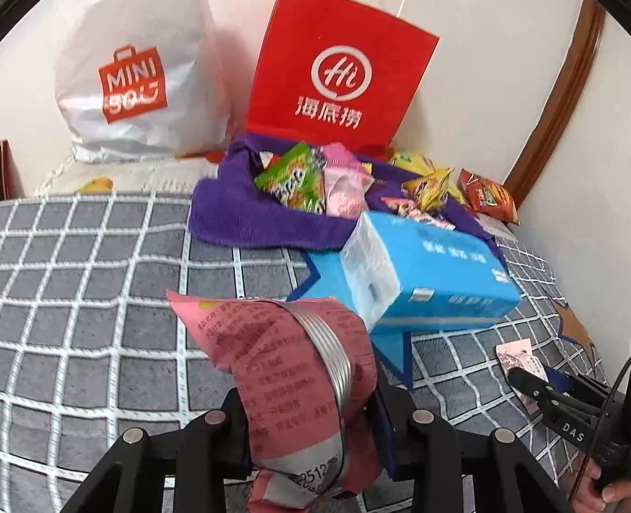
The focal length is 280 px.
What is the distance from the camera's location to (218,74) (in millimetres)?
309

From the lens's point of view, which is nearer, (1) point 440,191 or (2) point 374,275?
(2) point 374,275

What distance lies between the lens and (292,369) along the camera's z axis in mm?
79

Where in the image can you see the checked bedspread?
(71, 295)

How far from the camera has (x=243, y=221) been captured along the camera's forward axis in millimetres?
223

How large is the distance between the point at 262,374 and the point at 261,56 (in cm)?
38.4

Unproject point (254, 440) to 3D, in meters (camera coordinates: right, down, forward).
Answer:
(-0.019, 0.055, 0.070)

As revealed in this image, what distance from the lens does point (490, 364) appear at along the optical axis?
0.704 ft

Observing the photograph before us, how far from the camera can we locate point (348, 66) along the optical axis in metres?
0.328

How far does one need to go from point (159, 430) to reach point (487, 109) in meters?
0.758

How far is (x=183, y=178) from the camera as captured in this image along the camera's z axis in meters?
0.302

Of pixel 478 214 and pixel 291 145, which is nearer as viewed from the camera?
pixel 291 145

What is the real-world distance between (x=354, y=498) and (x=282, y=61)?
1.469 ft

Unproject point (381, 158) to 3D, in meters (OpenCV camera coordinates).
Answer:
(0.107, -0.164, 0.437)

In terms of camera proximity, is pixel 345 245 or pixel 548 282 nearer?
pixel 345 245

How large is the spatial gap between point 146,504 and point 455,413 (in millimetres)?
202

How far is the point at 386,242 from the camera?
0.198 m

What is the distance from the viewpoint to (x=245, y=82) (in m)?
0.393
